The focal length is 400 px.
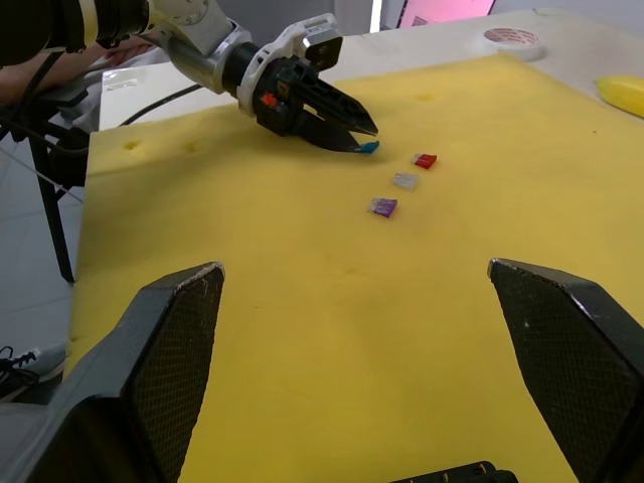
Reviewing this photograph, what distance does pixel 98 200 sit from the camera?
313 millimetres

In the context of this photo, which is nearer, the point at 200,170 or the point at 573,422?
the point at 573,422

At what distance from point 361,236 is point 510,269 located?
17.9cm

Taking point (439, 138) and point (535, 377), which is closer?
point (535, 377)

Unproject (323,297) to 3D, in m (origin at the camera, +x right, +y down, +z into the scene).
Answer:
(0.000, 0.034, 0.234)

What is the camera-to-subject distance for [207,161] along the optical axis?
33.7cm

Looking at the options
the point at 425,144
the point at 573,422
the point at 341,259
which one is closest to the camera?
the point at 573,422

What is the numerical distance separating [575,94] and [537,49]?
0.183 meters

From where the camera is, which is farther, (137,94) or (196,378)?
(137,94)

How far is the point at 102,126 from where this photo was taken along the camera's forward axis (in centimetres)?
40.9

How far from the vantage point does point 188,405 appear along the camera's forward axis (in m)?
0.076

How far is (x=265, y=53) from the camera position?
0.341m

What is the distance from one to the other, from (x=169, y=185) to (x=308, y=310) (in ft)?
0.553

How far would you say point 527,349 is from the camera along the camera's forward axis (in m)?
0.088

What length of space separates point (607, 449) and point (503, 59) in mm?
561

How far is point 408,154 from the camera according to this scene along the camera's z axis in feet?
1.145

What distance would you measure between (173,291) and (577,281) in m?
0.077

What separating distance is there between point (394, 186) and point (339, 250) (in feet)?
0.280

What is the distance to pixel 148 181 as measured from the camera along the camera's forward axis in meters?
0.324

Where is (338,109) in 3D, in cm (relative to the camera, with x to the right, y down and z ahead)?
(1.2, -11.2, 34.0)

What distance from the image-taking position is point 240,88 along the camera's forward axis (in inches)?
13.73

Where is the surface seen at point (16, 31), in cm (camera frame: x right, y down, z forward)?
(-18.7, -12.7, 23.9)

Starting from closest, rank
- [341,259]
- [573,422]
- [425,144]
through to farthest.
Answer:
[573,422], [341,259], [425,144]
